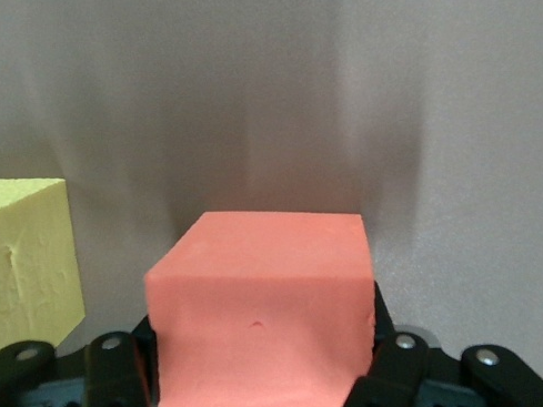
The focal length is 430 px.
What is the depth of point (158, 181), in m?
0.169
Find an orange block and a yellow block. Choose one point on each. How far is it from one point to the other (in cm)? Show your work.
Orange block: pixel (260, 298), depth ≈ 11.1 cm
Yellow block: pixel (11, 271), depth ≈ 14.1 cm
Difference across the image ≈ 8.5 cm
Depth difference = 14.1 - 11.1 = 3.0 cm
Total distance = sqrt(difference across the image^2 + depth difference^2) = sqrt(8.5^2 + 3.0^2) = 9.0 cm
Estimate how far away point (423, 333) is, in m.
0.177
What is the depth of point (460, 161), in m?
0.162
